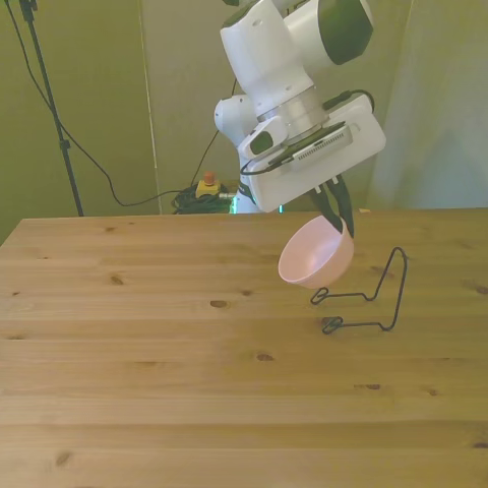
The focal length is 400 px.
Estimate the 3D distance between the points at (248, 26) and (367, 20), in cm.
16.2
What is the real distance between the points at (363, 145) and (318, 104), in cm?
8.9
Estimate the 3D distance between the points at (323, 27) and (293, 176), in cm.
19.5
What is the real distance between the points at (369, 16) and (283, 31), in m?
0.124
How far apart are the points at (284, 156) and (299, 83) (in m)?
0.093
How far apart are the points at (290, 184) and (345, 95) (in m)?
0.140
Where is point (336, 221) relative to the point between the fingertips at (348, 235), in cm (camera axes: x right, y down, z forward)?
-2.4, -2.0, -1.7
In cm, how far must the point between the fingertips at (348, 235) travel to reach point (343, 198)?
6.1
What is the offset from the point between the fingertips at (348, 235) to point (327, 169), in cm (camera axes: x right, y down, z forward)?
-4.5, -9.1, -4.5
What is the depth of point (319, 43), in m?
0.540
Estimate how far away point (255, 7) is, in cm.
49.5
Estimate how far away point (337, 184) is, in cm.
57.6
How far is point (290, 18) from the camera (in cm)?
56.2
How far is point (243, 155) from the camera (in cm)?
54.6
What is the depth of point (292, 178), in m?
0.566
